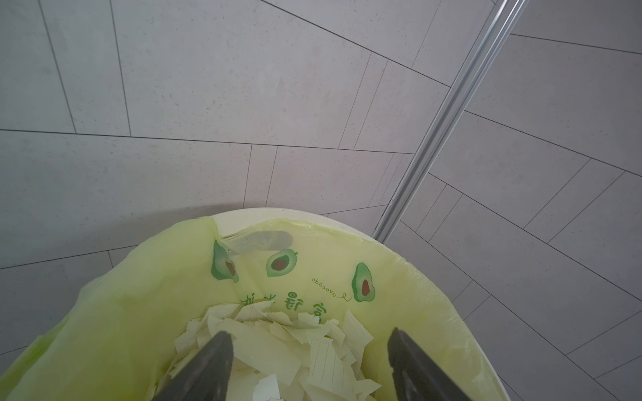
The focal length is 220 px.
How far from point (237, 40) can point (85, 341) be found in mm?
230

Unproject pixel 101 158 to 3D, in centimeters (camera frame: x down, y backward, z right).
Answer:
(-4.5, -20.2, -19.0)

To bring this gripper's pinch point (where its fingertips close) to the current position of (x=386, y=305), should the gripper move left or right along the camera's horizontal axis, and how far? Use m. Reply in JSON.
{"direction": "right", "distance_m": 0.077}

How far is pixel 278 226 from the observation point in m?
0.224

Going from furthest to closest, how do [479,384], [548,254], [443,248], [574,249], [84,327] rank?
[443,248] > [548,254] > [574,249] > [479,384] > [84,327]

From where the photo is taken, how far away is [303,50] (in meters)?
0.239

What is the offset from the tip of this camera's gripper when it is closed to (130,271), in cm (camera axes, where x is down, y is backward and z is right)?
(-1.7, -3.9, -10.9)

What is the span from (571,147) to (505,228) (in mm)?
147

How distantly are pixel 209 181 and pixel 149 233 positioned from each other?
0.090 metres

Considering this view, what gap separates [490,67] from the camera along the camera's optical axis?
0.403 m

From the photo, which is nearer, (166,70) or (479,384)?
(479,384)

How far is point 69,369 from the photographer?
0.318 feet

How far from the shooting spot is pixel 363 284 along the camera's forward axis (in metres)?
0.249

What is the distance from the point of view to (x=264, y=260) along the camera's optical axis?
0.240 meters

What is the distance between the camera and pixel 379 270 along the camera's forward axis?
0.235 m

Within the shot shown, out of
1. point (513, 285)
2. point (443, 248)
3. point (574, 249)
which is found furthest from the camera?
point (443, 248)

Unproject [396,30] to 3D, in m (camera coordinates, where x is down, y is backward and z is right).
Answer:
(-0.213, -0.283, 0.107)

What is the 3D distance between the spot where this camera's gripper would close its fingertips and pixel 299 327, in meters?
0.199

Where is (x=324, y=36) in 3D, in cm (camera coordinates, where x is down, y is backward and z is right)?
(-17.7, -24.2, 1.4)

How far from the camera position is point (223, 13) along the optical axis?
19.0 centimetres

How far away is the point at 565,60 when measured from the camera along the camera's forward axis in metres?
0.335

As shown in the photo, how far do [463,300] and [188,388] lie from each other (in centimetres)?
57.7

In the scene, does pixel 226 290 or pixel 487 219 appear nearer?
pixel 226 290

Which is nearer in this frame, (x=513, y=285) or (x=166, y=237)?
(x=166, y=237)

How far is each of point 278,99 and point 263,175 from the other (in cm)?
9.2

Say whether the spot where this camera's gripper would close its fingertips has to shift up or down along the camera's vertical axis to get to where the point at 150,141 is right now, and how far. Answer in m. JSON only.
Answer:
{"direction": "up", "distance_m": 0.113}

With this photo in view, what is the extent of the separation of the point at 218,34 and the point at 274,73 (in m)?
0.060
